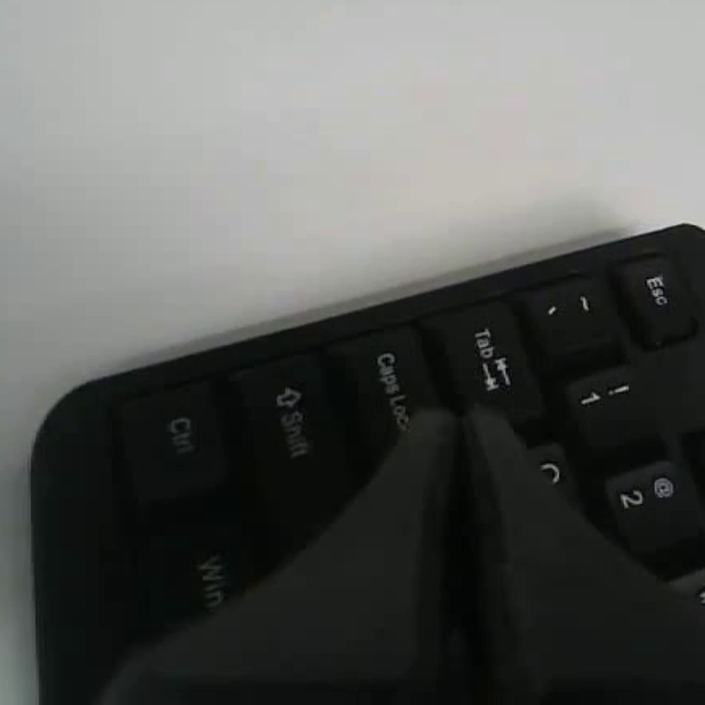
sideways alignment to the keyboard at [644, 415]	3.6 centimeters to the right
